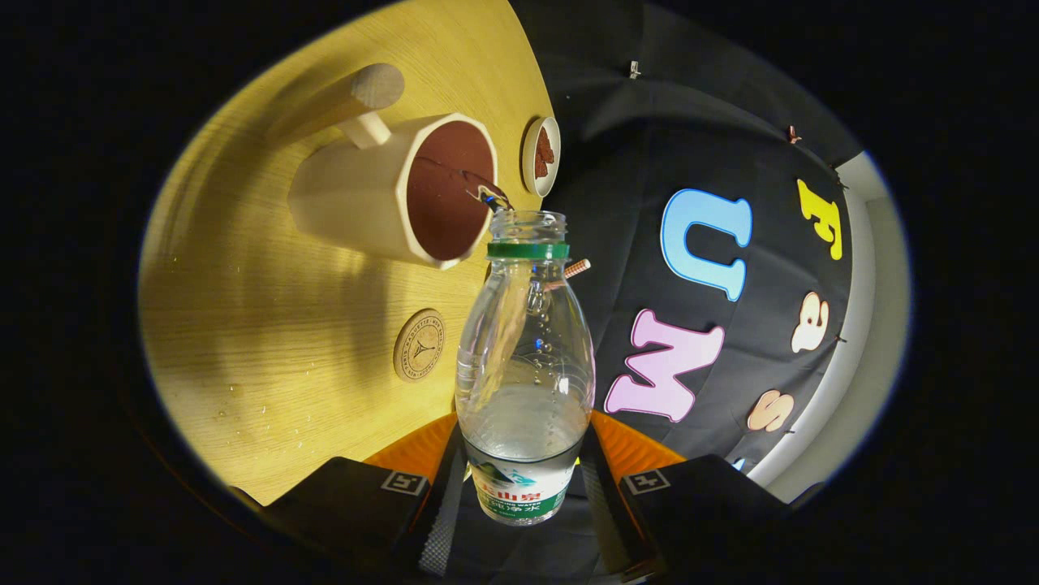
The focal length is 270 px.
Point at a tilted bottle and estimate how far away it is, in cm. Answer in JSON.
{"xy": [523, 357], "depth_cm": 9.2}
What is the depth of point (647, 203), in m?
0.608
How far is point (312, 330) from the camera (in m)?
0.145
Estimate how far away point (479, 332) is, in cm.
9.6
